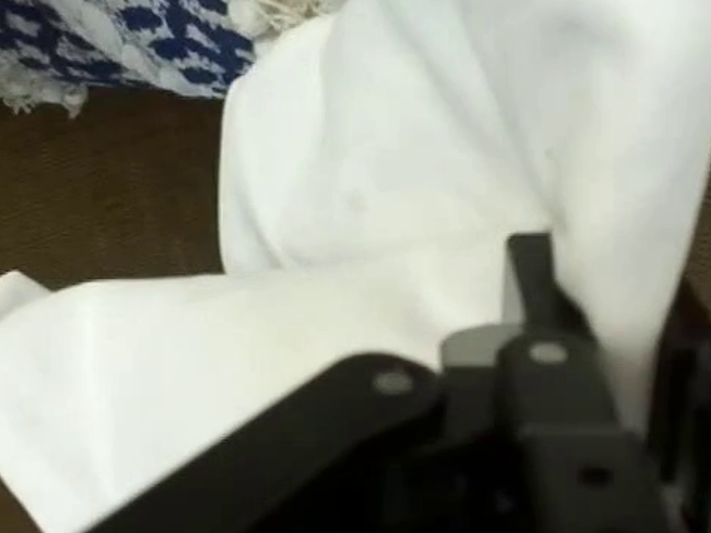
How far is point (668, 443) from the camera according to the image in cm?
13.8

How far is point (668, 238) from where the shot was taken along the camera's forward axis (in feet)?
0.48

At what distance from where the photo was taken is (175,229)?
0.78 metres

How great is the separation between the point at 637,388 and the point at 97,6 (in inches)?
14.78

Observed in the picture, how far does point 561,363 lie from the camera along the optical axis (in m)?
0.13

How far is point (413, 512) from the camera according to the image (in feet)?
0.40

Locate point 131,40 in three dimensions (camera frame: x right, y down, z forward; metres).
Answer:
(-0.098, -0.099, 0.476)

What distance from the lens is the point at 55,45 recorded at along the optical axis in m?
0.53

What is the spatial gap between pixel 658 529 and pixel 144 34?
41.0cm

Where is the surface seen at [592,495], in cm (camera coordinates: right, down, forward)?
(2.1, 2.0, 9.6)

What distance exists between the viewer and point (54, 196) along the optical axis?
0.73m

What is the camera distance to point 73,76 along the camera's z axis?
1.885 feet

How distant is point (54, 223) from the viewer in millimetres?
735

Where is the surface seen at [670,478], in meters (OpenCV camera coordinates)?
(0.039, 0.026, 0.136)
